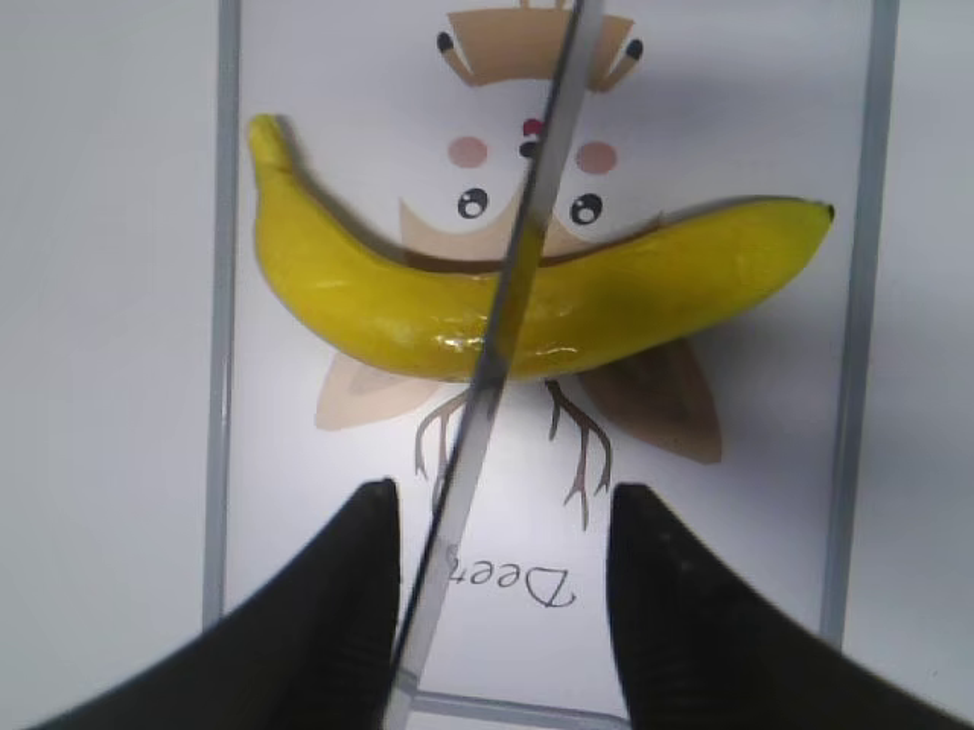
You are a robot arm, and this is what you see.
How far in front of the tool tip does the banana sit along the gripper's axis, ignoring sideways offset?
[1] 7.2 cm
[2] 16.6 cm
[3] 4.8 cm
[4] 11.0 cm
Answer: 4
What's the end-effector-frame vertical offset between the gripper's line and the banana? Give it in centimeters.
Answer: 0.9 cm up.
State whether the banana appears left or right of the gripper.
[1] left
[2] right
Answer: 2
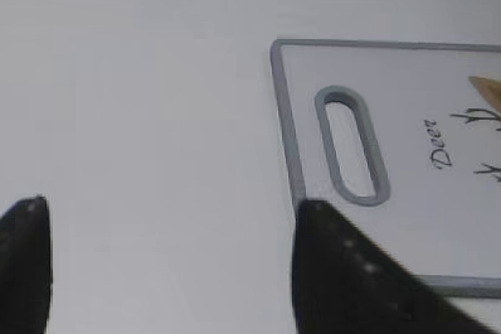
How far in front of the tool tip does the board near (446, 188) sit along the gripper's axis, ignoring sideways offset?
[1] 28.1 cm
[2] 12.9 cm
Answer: 1
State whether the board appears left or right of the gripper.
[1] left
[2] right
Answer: 2
